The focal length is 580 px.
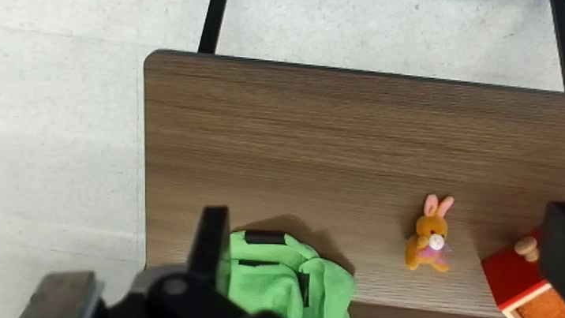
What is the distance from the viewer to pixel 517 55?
4.507ft

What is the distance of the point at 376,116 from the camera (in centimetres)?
65.5

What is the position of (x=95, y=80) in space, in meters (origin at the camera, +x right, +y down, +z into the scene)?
(-0.485, -0.204, 1.510)

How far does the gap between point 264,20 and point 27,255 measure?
3.488ft

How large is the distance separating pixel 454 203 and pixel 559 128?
144 millimetres

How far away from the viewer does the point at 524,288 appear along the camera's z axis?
0.670m

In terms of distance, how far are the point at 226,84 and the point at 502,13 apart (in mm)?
921

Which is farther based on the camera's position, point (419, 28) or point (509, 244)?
point (419, 28)

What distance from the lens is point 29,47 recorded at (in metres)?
1.487

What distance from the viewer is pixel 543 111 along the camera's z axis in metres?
0.626

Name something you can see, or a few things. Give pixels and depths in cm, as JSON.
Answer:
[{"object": "drawer", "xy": [507, 277], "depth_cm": 69.4}]

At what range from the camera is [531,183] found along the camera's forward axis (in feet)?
2.186

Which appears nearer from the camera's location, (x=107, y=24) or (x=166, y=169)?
(x=166, y=169)

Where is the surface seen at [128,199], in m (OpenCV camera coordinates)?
(-0.442, 0.116, 1.666)

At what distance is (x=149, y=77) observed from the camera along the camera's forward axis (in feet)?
2.170

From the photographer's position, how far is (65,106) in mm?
1552

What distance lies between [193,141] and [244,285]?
0.669 feet
